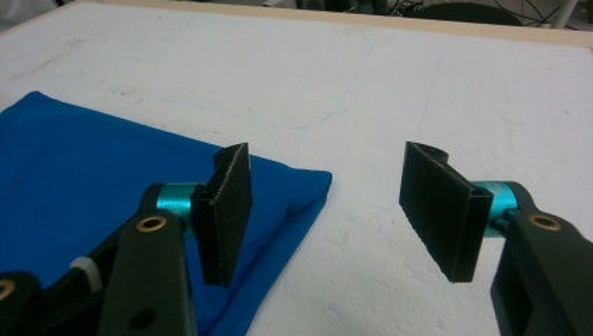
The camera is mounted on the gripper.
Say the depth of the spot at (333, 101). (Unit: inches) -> 10.8
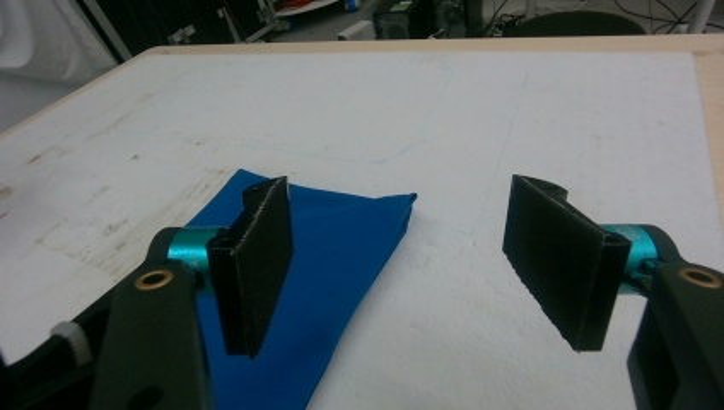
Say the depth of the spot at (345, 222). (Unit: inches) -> 9.7
